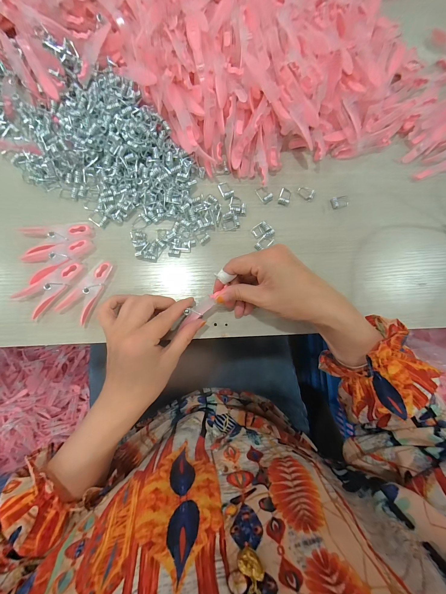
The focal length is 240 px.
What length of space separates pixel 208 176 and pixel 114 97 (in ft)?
0.473

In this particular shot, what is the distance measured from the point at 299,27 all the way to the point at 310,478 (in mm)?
492

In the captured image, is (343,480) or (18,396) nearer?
(343,480)

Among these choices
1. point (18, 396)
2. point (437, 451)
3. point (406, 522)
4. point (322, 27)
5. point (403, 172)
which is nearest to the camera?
point (406, 522)

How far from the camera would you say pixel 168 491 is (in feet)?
0.683

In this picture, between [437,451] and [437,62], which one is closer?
[437,451]

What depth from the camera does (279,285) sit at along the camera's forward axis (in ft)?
0.764

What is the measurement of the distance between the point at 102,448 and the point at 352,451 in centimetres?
29.5

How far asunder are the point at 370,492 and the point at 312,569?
0.329 feet

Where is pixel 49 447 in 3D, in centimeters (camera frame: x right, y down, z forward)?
(-19.7, 17.1, 27.4)

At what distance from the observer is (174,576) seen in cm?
15.0

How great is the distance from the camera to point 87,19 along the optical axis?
0.305 metres

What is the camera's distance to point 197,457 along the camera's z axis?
0.258 metres

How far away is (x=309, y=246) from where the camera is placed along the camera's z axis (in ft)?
1.031

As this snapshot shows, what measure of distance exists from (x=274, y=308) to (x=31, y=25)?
441 millimetres

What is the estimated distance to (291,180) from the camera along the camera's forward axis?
1.075 feet

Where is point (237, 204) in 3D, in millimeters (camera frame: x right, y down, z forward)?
(19, -121, 316)

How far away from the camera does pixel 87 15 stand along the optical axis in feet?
1.005

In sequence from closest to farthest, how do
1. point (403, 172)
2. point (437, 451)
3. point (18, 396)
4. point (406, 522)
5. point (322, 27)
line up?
point (406, 522) < point (437, 451) < point (322, 27) < point (403, 172) < point (18, 396)

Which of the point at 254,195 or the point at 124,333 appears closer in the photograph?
the point at 124,333

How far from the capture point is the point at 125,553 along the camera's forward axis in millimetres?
175

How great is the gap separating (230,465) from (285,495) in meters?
0.057

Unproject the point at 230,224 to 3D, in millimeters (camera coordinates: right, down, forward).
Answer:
(9, -93, 311)
